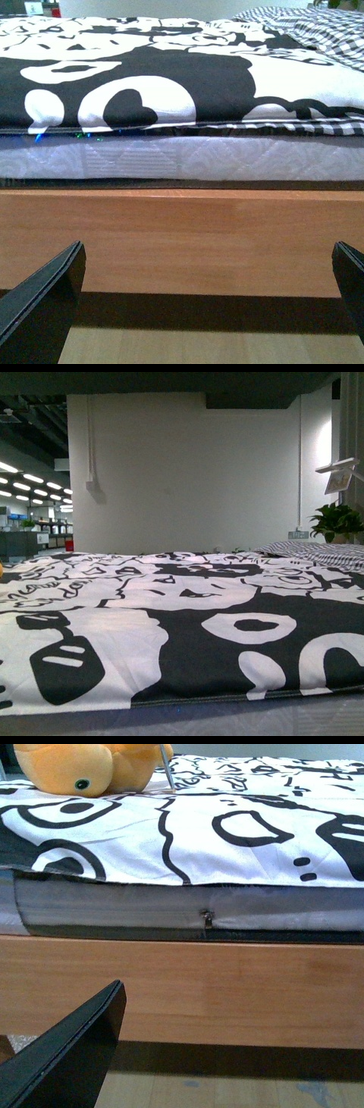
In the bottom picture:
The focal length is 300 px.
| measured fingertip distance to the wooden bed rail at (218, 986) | 23 cm |
